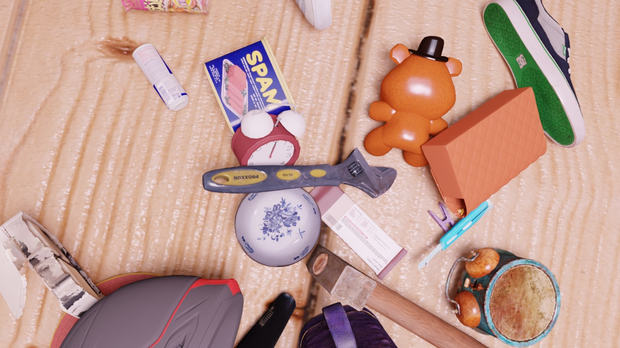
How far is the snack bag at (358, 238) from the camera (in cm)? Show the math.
Edge pixels: (315, 187), (394, 266)
Actual size across the view ≈ 15.8 cm
Size in the image = √((394 − 315)² + (266 − 187)²) = 112 px
Focal length ≈ 440 px
Distance = focal length × actual size / size in the image = 440 × 15.8 / 112 = 62.1 cm
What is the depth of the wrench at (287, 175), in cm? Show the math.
Edge pixels: (202, 174), (394, 180)
Actual size across the view ≈ 25.1 cm
Size in the image = √((394 − 202)² + (180 − 174)²) = 192 px
Distance = focal length × actual size / size in the image = 440 × 25.1 / 192 = 57.5 cm
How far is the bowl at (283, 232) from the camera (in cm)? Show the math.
Edge pixels: (234, 227), (320, 227)
Actual size across the view ≈ 11.7 cm
Size in the image = 320 − 234 = 86 px
Distance = focal length × actual size / size in the image = 440 × 11.7 / 86 = 59.9 cm
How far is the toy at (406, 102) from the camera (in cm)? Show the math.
Edge pixels: (441, 39), (405, 160)
Actual size across the view ≈ 17.3 cm
Size in the image = √((441 − 405)² + (160 − 39)²) = 126 px
Distance = focal length × actual size / size in the image = 440 × 17.3 / 126 = 60.4 cm
